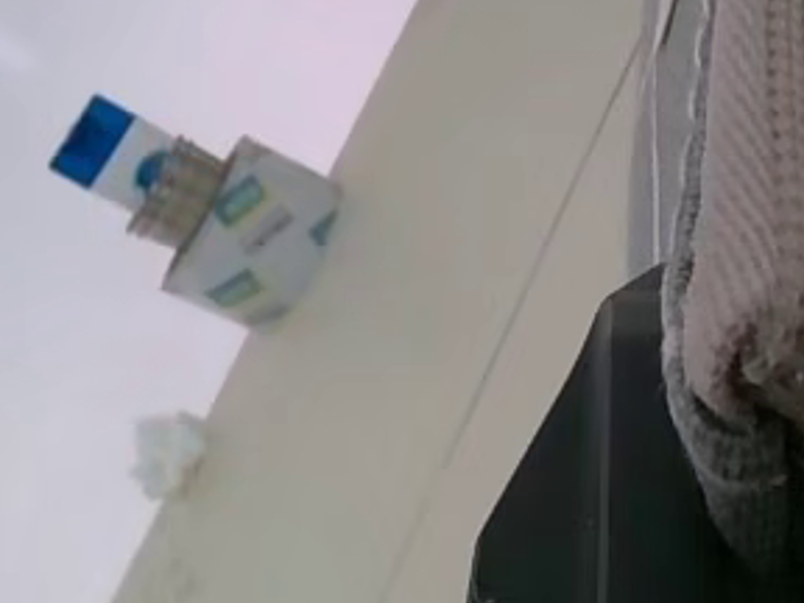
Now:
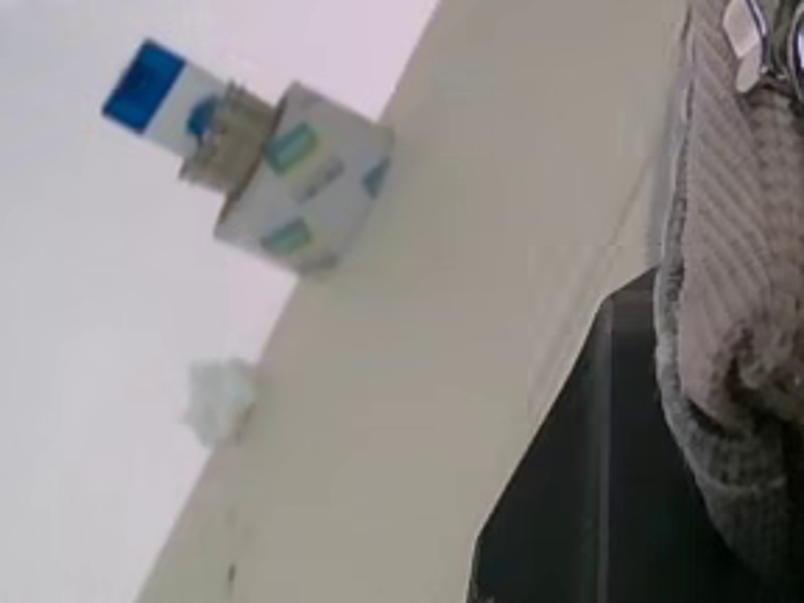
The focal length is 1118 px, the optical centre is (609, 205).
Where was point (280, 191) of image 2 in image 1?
[228, 242]
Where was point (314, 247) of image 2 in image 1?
[261, 297]
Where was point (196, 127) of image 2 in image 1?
[144, 179]
